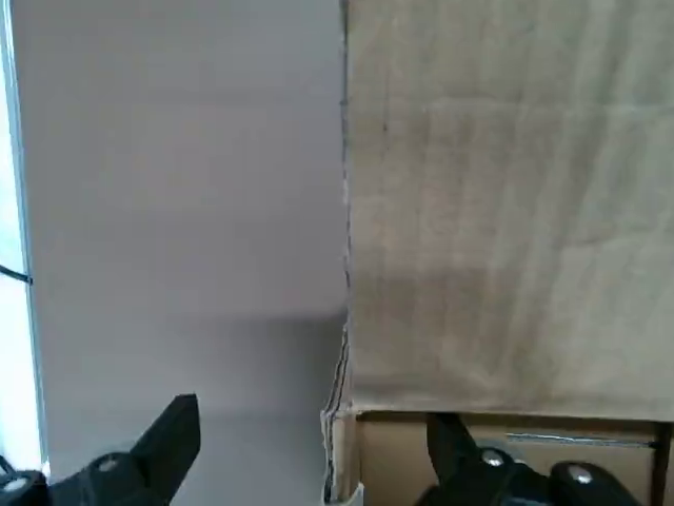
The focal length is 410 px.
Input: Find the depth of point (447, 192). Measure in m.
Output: It's about 0.090 meters away.
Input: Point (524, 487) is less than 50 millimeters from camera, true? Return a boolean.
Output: False
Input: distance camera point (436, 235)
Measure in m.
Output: Maybe 0.095 meters.
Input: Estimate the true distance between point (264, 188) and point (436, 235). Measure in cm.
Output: My estimate is 24.1 centimeters.
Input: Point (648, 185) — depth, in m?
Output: Around 0.086 meters.
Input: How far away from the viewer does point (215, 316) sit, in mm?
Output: It's 333 millimeters away.
